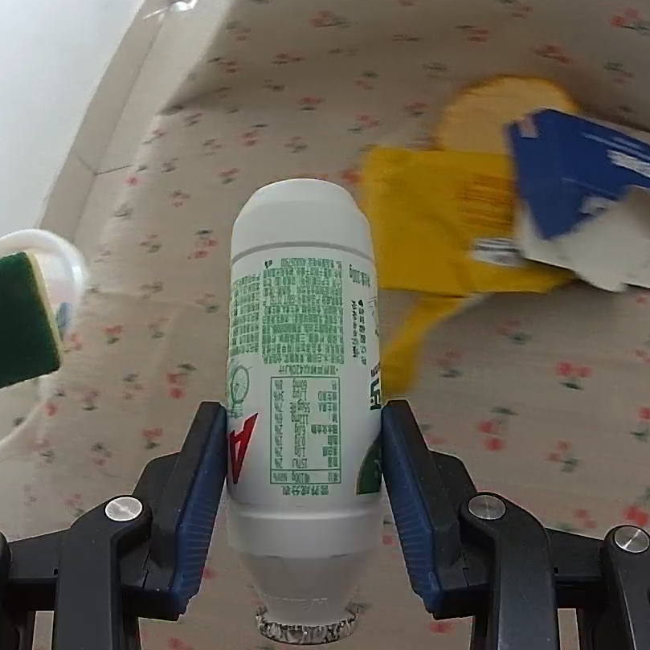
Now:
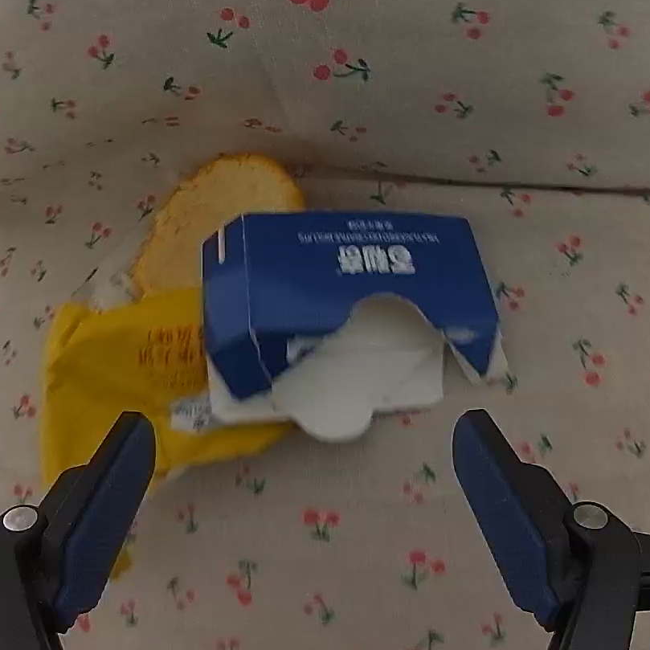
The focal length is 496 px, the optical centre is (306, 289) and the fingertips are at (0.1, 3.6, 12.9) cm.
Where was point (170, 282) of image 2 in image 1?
[475, 149]
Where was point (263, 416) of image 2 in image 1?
[554, 261]
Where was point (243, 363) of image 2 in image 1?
[552, 208]
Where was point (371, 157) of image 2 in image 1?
[624, 100]
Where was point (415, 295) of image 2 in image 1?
out of view
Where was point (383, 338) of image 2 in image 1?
[634, 226]
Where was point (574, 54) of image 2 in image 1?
out of view
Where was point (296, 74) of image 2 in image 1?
[599, 18]
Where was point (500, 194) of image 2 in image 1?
out of view
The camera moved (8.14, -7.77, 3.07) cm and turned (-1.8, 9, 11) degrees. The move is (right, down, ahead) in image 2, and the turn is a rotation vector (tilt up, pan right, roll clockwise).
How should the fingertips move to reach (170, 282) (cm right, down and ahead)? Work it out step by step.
Match in image 1: (475, 149)
Lens distortion: large, but it has little effect on this depth
Corrected for the turn = (475, 149) rotated by (1.8, -9, -11) degrees = (363, 116)
Shift in x = 363 - 170 = 193 px
Pixels from centre = 363 - 306 = 57 px
Depth = (focal length · move right - pixels from centre · move ahead) / shift = (496 · 8.14 - 57 · 3.07) / 193 = (4037.44 - 174.99) / 193 = 3862.45 / 193 = 20.0 cm
Right of the camera = (x - centre x) · depth / focal length = (170 - 306) · 20.0 / 496 = -5.5 cm
Down from the camera = (y - centre y) · depth / focal length = (282 - 289) · 20.0 / 496 = -0.3 cm
Offset = (right, down, depth) - fingertips = (-5.5, -0.3, 20.0) - (0.1, 3.6, 12.9) = (-5.6, -3.9, 7.1) cm
Would the fingertips close on that exact spot? no
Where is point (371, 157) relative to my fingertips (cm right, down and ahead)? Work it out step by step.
Match in image 1: (624, 100)
Lens distortion: too large to triangulate
Estimated depth ≈ 19.2 cm
Right of the camera ≈ 2.6 cm
Down from the camera ≈ -5.3 cm
Offset = (right, down, depth) - fingertips = (2.6, -5.3, 19.2) - (0.1, 3.6, 12.9) = (2.5, -8.9, 6.3) cm
Would the fingertips close on that exact spot? no
